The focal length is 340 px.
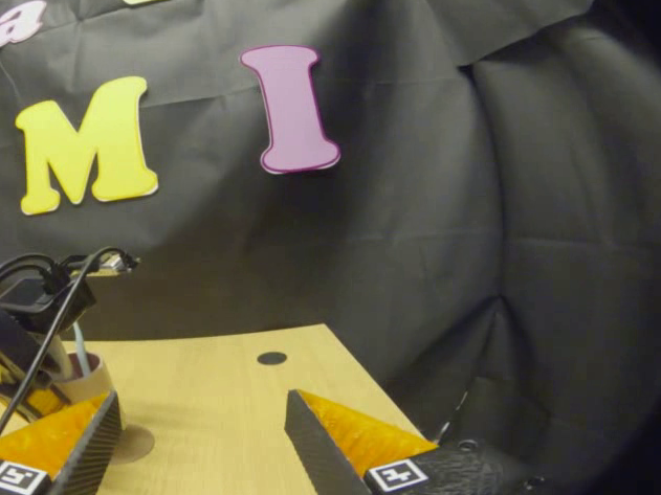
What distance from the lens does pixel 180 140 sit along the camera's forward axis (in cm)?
60.1

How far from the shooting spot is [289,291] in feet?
2.302

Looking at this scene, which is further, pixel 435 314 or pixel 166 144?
pixel 435 314

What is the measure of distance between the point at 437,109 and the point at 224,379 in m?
0.760

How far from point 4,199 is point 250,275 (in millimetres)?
648

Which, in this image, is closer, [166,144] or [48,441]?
[48,441]

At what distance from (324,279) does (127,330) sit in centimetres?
45.6

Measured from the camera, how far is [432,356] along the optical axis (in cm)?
77.3

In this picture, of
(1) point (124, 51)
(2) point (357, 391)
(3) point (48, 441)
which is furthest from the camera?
(1) point (124, 51)

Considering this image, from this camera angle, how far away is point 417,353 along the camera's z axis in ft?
2.508

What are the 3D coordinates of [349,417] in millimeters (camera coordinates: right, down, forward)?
(13, 74, 119)

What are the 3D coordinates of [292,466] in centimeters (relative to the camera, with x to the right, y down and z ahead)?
(-1.4, 26.7, 29.5)

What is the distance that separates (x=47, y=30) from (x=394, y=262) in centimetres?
115.0

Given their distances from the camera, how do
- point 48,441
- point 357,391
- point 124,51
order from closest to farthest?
1. point 48,441
2. point 357,391
3. point 124,51

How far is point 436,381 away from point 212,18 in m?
1.158

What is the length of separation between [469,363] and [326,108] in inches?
30.33

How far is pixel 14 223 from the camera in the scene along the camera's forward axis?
518 millimetres

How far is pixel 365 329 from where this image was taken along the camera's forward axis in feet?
2.418

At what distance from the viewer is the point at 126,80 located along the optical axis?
1.853ft

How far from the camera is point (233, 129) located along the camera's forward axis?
610 mm

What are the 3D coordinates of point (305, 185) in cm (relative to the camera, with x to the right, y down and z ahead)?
(-4.6, -13.9, 66.2)

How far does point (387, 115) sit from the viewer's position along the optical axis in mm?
678

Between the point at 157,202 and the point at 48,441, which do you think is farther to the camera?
the point at 157,202
